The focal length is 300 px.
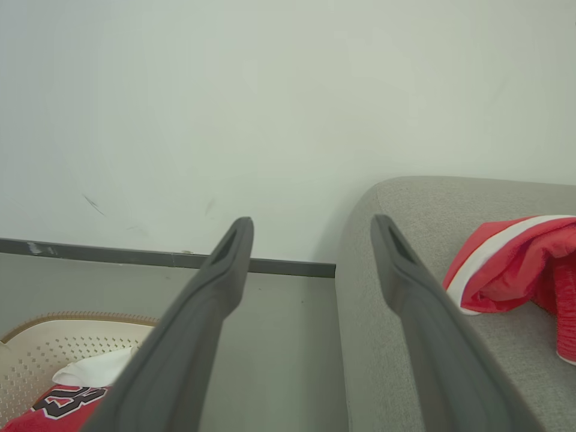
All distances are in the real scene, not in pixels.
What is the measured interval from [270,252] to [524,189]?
1.648 feet

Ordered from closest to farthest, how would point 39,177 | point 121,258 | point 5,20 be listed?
point 5,20, point 39,177, point 121,258

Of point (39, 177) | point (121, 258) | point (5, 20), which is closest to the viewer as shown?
point (5, 20)

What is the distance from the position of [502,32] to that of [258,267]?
640mm

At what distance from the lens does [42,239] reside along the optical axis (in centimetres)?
72.5

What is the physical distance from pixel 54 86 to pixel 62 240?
389 mm

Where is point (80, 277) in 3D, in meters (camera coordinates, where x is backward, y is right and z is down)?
(-0.704, -0.491, 0.146)

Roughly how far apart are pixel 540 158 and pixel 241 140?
21.58 inches

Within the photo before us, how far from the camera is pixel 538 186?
0.471 m

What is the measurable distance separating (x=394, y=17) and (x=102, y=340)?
2.173ft

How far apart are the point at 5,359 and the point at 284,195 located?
1.655 feet

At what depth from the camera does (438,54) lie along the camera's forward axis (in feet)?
1.424

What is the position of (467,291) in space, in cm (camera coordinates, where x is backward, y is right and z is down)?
(-23.5, 14.6, 6.2)

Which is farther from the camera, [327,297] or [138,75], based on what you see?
[327,297]

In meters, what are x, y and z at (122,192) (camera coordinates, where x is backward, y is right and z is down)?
(-0.628, -0.347, -0.049)

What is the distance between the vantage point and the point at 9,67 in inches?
19.15

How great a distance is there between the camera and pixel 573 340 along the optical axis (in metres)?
0.186

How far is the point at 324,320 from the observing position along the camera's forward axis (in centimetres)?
65.1

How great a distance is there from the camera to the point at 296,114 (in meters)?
0.506

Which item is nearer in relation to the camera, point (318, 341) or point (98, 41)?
point (98, 41)

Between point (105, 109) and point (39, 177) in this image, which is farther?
point (39, 177)

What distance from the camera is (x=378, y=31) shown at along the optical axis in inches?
16.66

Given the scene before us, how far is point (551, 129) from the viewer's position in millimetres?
485
